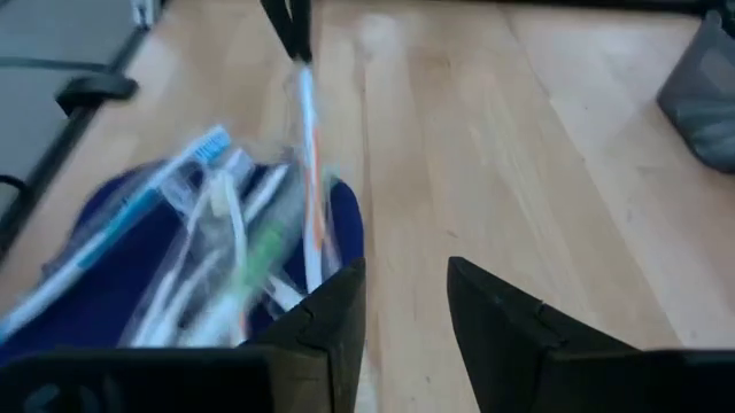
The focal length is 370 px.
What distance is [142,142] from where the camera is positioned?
29.7 centimetres

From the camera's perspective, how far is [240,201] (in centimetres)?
24.7

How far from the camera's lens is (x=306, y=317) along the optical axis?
6.8cm

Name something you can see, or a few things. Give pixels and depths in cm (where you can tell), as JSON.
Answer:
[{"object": "mat", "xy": [69, 310], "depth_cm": 20.5}, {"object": "lifted toothbrush", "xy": [310, 171]}]

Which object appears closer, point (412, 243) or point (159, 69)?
point (412, 243)

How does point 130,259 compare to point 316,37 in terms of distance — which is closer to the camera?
point 130,259

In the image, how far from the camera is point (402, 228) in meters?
0.27

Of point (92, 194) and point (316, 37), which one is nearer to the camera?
point (92, 194)

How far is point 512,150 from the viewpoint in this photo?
12.76 inches

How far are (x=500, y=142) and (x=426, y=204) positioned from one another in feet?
0.34

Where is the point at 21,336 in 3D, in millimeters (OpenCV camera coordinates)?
(-184, 68, 195)

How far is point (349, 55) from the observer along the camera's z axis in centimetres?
39.8

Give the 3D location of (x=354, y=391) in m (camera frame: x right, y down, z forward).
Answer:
(-0.003, 0.041, 0.082)

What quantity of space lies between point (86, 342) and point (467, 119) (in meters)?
0.33

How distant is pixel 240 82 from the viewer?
35.6 cm

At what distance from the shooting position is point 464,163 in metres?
0.31

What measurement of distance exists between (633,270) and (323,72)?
31.6cm

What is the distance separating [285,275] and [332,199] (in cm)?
7.0
